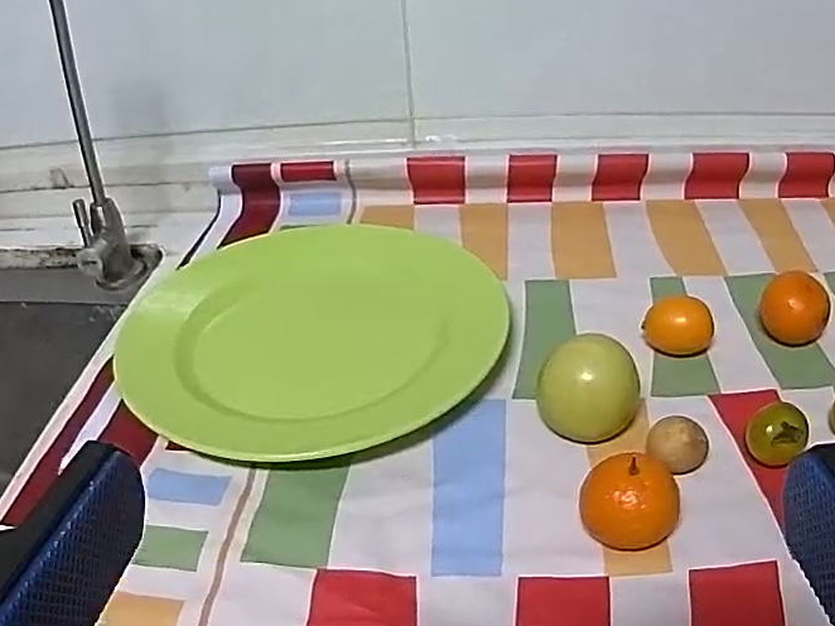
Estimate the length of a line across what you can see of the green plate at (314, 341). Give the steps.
Real size ≈ 21.8 cm
Edges: (115, 380), (508, 305)
Size in pixels = √((508 − 115)² + (380 − 305)²) = 400 px
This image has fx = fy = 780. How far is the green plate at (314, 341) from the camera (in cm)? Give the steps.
Distance = focal length × real size / size in pixels = 780 × 21.8 / 400 = 42.5 cm
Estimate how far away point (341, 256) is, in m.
0.50
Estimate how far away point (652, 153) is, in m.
0.56
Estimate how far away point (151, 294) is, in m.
0.45
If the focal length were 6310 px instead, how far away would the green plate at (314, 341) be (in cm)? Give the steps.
Distance = focal length × real size / size in pixels = 6310 × 21.8 / 400 = 343.9 cm
